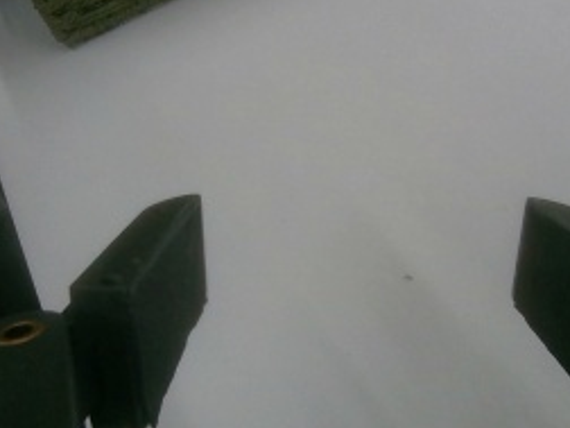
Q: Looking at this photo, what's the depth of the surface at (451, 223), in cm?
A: Approximately 21.7cm.
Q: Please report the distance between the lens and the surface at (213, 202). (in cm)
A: Approximately 24.8cm.
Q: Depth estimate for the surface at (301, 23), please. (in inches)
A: Approximately 12.3in.
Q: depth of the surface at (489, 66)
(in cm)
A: Approximately 26.5cm.
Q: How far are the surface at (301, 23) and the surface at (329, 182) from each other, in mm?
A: Approximately 130mm.
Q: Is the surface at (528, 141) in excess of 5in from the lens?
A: Yes.
